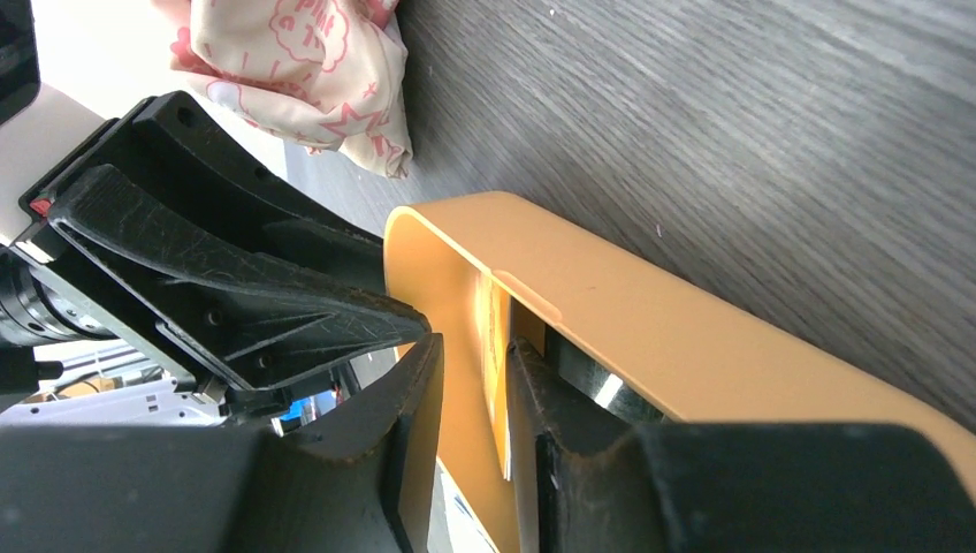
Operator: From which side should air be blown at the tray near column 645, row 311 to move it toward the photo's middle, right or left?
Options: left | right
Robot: right
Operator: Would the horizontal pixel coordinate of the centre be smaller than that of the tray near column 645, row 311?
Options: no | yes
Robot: yes
